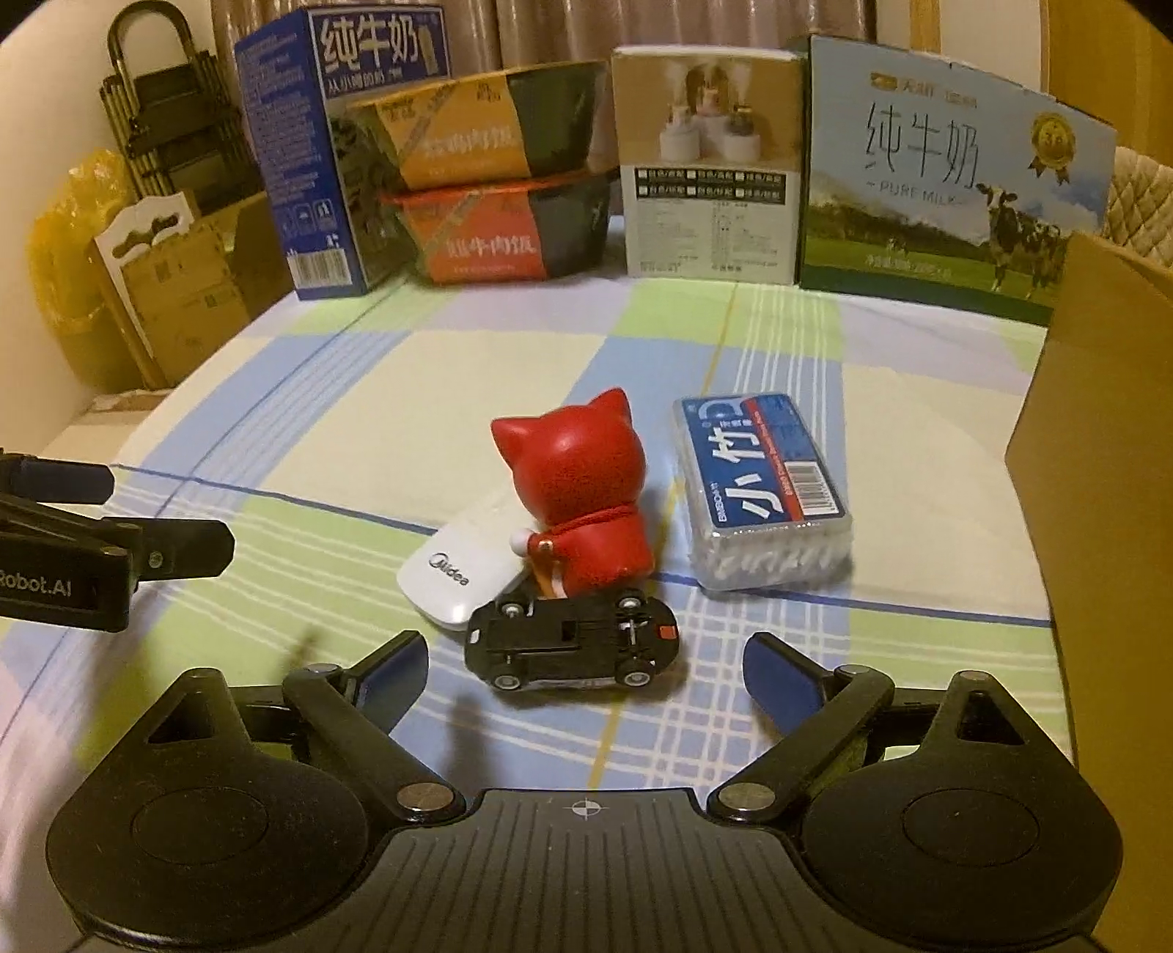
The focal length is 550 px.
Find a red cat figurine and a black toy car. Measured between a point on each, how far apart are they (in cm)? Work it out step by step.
Red cat figurine: at (576, 461), depth ≈ 17.1 cm
Black toy car: at (592, 640), depth ≈ 16.1 cm
Difference across the image ≈ 5.4 cm
Depth difference = 17.1 - 16.1 = 1.0 cm
Straight-line distance = √(difference across the image² + depth difference²) = √(5.4² + 1.0²) = 5.5 cm
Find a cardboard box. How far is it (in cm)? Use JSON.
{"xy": [710, 120], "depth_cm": 29.1}
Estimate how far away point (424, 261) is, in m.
0.39
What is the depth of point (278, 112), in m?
0.30
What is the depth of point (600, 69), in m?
0.29
